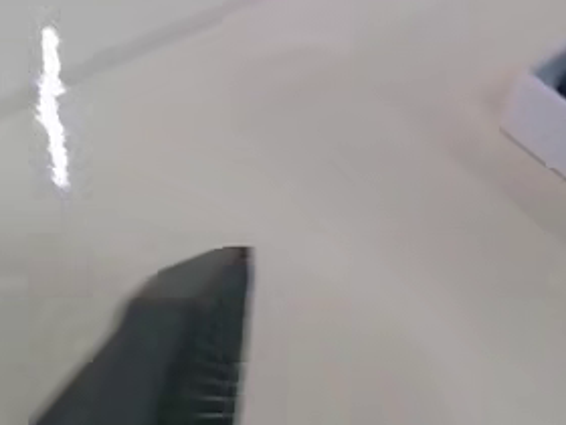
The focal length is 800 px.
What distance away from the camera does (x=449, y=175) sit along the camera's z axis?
0.211 metres

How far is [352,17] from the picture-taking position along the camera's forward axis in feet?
0.821

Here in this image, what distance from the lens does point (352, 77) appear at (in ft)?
0.755

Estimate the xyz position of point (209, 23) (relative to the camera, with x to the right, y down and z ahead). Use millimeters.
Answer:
(-21, -55, 235)

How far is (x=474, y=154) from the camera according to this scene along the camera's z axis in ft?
0.714

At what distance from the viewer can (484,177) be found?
0.698 ft

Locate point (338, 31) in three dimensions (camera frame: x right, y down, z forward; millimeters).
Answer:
(17, -55, 244)

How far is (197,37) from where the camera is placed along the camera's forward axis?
229 millimetres

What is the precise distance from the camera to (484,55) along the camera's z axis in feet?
0.821

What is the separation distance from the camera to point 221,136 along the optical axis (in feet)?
0.672

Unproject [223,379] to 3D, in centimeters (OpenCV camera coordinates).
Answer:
(-0.6, 1.8, 8.5)

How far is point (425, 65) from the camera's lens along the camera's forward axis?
0.240m
